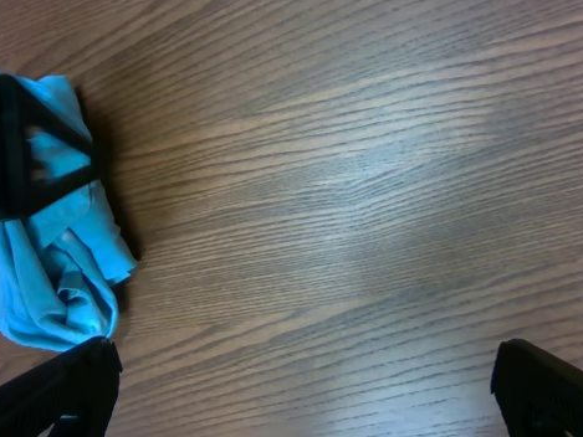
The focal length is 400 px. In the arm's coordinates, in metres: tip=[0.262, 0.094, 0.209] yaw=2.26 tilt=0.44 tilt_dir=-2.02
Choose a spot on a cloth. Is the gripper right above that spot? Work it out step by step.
Cloth: pixel (31, 270)
Where the gripper would land: (363, 249)
Error right in the image ≈ -0.245 m
Error up in the image ≈ -0.017 m
Image right, in the arm's axes = (cos(yaw), sin(yaw)) = (cos(2.26), sin(2.26)) = (-0.636, 0.772)
Image up, in the arm's axes = (-sin(yaw), cos(yaw)) = (-0.772, -0.636)
Move = error right · image right + error up · image up = -0.245 · (-0.636, 0.772) + (-0.017) · (-0.772, -0.636) = (0.169, -0.178) m
Target = tip + move = (0.262, 0.094) + (0.169, -0.178) = (0.431, -0.084) m
Distance to move = √(0.169² + (-0.178)²) = 0.245 m
Lined up (within 0.02 m)? 0.245 ≥ 0.02, so no
